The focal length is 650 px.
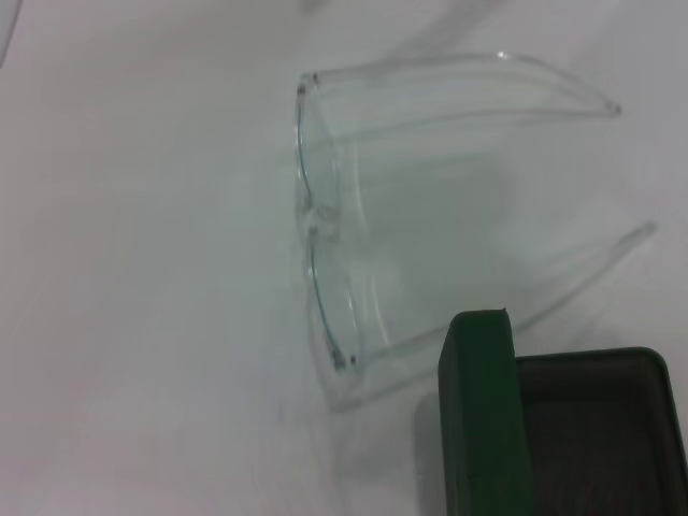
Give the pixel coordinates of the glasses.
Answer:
(314, 220)

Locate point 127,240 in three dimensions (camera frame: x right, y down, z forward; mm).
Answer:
(-117, -12, 368)

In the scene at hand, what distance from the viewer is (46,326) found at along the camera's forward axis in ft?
1.186

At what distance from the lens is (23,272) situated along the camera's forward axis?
38.2 cm

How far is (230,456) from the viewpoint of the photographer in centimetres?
30.0

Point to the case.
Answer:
(486, 420)

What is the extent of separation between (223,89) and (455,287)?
19.1 centimetres

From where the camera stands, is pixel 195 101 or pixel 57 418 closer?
pixel 57 418

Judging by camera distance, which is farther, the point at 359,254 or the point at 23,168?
the point at 23,168

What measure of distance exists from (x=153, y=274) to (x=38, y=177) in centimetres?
11.8

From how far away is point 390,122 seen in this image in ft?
1.137

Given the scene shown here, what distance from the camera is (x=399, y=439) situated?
280mm

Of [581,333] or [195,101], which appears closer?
[581,333]

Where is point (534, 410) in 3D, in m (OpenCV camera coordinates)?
(0.078, 0.059, 0.262)

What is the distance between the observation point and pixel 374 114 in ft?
1.154

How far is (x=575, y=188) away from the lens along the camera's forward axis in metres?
0.300

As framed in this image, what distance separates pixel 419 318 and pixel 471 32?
0.534 feet

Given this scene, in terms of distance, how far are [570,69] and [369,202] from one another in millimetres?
119

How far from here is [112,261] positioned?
0.366 metres
